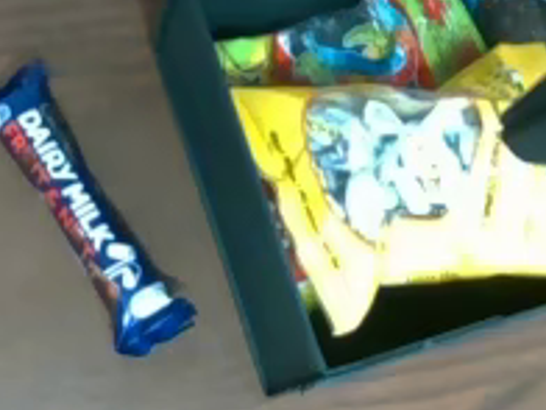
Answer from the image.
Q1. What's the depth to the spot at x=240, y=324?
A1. 42.3 centimetres.

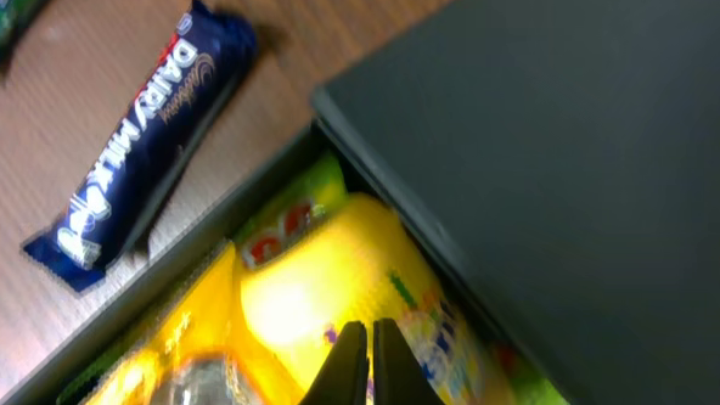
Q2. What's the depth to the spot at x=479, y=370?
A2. 12.0 centimetres.

